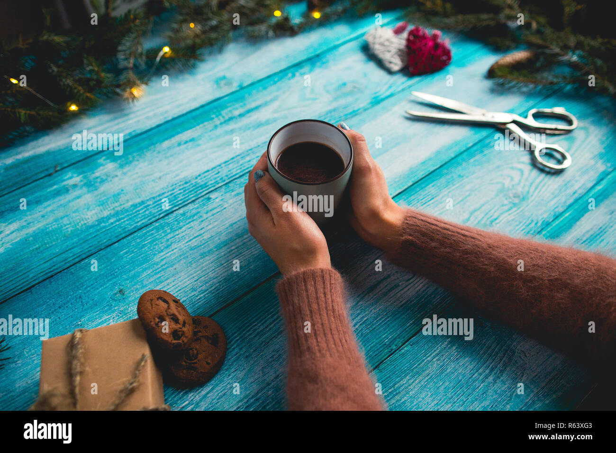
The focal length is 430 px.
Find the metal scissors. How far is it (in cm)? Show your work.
Location: (509, 124)
Edges: (412, 92), (570, 157)
Apparent span = √((570 − 412)² + (157 − 92)²) = 171 px
True span ≈ 22.1 cm
Depth = focal length × true span ÷ apparent span = 430 × 22.1 ÷ 171 = 55.6 cm
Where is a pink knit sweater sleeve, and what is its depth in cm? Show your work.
Location: (322, 346)
Edges: (302, 271), (340, 409)
Apparent span = √((340 − 302)² + (409 − 271)²) = 143 px
True span ≈ 12.4 cm
Depth = focal length × true span ÷ apparent span = 430 × 12.4 ÷ 143 = 37.3 cm
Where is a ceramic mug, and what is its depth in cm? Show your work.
Location: (312, 191)
Edges: (303, 119), (320, 224)
Apparent span = √((320 − 303)² + (224 − 119)²) = 106 px
True span ≈ 10.3 cm
Depth = focal length × true span ÷ apparent span = 430 × 10.3 ÷ 106 = 41.8 cm
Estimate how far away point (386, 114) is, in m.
0.582
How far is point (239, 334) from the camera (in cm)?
42.6
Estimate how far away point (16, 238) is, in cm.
47.6
